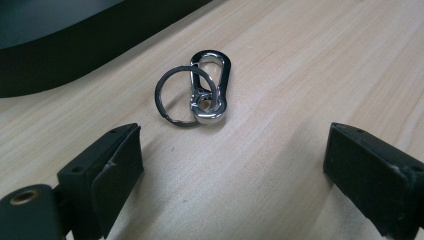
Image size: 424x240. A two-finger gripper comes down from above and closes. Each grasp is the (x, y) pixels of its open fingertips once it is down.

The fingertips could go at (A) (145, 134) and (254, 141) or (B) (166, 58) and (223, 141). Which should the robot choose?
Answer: B

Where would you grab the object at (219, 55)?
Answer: [[143, 90], [246, 95]]

